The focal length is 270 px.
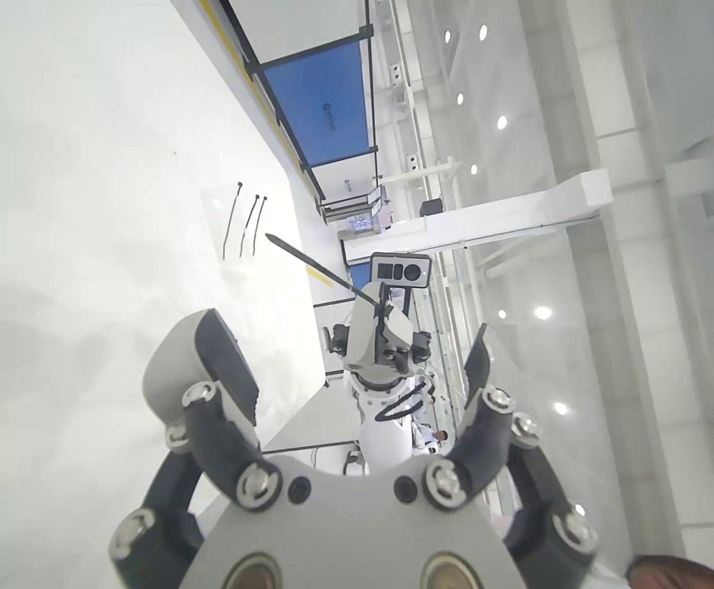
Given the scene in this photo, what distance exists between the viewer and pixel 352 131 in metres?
2.790

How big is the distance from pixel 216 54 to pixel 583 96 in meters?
3.327

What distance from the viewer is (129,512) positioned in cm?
16.1

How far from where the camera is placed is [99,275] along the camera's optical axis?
0.174m

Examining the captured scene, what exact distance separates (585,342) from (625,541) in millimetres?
2285

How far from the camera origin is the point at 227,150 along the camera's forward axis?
0.390 meters

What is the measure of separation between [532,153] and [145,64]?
4.343 m

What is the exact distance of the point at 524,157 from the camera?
11.052ft

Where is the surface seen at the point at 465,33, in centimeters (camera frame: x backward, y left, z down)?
(-380.9, -176.0, -434.5)

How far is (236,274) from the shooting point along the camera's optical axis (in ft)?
1.176

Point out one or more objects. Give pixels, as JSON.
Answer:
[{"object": "zip tie", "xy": [312, 262]}]

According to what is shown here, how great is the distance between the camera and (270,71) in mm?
1979

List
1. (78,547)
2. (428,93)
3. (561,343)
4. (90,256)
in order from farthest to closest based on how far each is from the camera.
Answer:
(428,93) → (561,343) → (90,256) → (78,547)

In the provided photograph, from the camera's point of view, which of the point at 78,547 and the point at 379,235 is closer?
the point at 78,547

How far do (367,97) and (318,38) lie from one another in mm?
792

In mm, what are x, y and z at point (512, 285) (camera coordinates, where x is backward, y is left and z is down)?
(-4116, -2628, -413)

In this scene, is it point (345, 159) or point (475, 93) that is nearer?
point (345, 159)

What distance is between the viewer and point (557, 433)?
11.513ft
